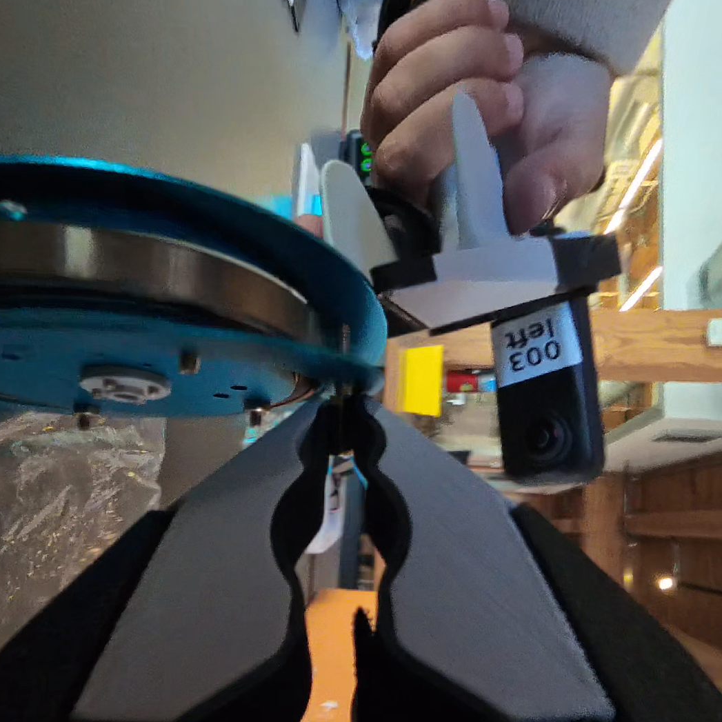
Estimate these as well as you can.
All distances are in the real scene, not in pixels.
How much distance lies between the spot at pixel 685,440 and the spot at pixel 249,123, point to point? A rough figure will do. ~521 centimeters
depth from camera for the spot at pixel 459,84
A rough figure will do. ~21 centimeters
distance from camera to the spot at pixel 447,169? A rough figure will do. ~21 centimeters
